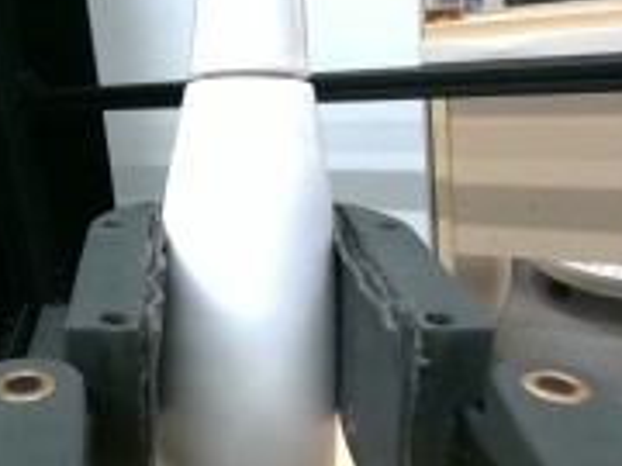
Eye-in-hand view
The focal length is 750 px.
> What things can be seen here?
White tapered object, dark gripper jaws, black bar, tan panel
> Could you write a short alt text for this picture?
A dark gripper holds a smooth white tapered object in front of a black bar.
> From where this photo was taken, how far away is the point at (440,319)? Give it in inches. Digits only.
3
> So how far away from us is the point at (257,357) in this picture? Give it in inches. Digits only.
4
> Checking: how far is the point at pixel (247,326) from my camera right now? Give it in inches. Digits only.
4
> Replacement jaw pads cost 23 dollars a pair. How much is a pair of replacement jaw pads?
23 dollars
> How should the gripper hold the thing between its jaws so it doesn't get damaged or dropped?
Gently but firmly, keeping it upright
